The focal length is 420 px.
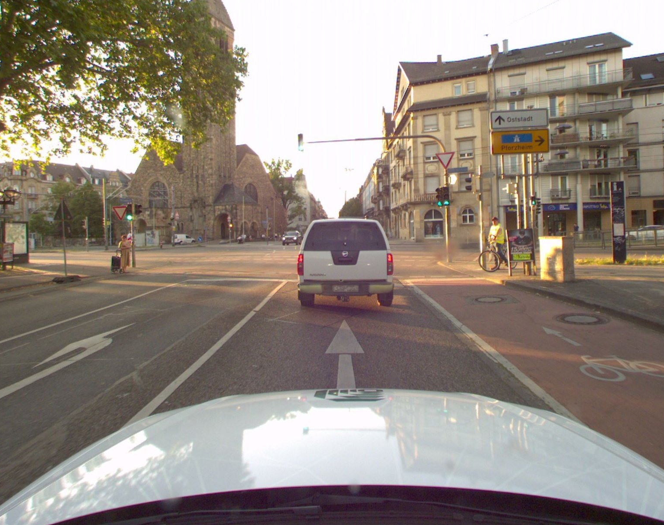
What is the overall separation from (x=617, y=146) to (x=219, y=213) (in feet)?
196

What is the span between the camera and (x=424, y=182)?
48.2m

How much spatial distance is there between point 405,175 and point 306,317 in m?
46.2

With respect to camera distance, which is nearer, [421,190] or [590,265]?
[590,265]

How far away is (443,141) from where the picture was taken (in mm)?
46903

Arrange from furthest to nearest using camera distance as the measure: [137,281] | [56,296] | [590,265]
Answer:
[137,281]
[590,265]
[56,296]

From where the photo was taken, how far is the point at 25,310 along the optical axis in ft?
32.5

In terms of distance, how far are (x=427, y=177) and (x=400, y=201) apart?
682 cm

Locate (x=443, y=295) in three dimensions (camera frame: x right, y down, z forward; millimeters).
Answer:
(2472, 710, 9366)

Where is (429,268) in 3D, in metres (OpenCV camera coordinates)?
(3.58, 0.21, 15.34)

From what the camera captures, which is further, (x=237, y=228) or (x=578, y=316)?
(x=237, y=228)

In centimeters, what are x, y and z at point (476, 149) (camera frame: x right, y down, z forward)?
(1606, -1242, 4538)

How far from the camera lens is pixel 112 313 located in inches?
335

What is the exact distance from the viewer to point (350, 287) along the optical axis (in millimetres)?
7522

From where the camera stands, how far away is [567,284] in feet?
29.2

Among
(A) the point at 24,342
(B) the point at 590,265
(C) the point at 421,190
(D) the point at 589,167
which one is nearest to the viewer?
(A) the point at 24,342

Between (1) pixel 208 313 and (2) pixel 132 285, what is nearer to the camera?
(1) pixel 208 313

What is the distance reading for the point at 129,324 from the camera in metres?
7.40

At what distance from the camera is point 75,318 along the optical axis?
837cm

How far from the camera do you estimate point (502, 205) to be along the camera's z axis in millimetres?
44939

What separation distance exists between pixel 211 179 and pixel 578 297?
7433 centimetres

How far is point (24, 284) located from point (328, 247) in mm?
12245

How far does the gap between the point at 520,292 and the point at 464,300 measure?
1.38m
